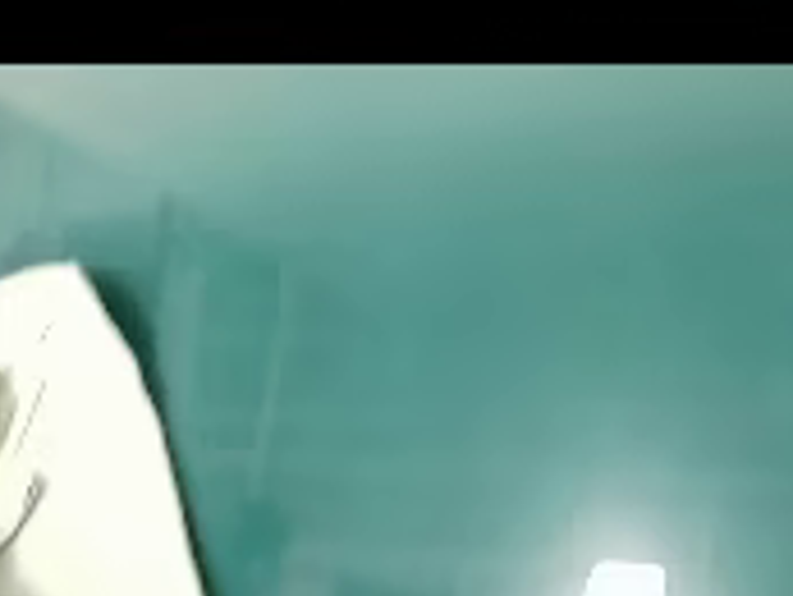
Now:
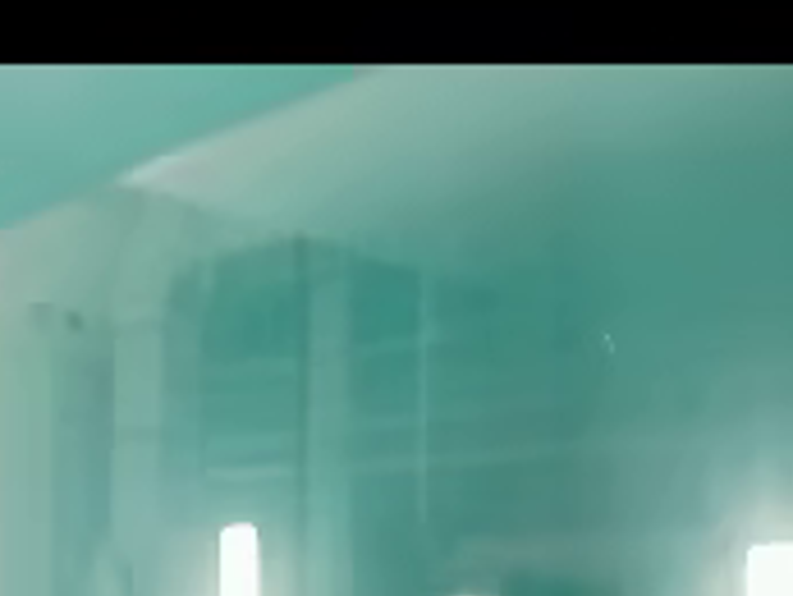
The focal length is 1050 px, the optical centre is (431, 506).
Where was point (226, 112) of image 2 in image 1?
out of view
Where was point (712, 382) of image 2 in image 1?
out of view
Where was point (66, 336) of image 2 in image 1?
out of view
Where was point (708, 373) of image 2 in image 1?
out of view
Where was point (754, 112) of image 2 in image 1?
out of view
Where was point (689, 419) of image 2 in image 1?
out of view
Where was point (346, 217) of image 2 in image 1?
out of view
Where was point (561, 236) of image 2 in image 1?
out of view
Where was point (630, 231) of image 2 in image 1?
out of view
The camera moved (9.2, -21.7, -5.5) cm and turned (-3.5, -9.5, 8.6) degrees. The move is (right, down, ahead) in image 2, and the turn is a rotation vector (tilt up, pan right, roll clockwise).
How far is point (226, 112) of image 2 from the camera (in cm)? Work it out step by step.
Match in image 1: out of view, so can't triangulate
Depth by eye ≈ 55.7 cm
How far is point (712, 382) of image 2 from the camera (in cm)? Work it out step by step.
Match in image 1: out of view, so can't triangulate
Depth by eye ≈ 38.5 cm
